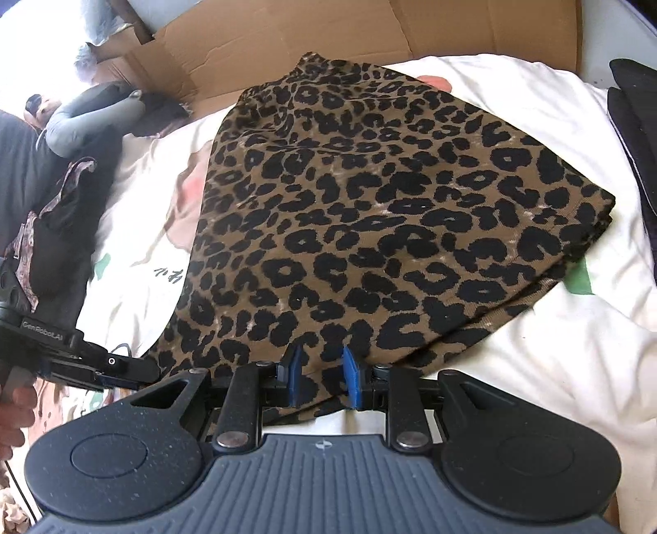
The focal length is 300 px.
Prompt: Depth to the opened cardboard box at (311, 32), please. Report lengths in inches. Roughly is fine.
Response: approximately 14 inches

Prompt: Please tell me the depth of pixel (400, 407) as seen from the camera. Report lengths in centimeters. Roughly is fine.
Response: approximately 7 centimeters

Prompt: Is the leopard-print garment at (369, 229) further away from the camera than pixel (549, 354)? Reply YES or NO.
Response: YES

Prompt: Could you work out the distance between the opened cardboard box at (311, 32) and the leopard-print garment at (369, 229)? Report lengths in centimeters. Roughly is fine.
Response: approximately 39 centimeters

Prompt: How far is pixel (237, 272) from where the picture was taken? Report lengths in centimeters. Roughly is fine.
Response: approximately 22 centimeters

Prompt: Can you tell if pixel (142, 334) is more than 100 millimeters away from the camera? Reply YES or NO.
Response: YES

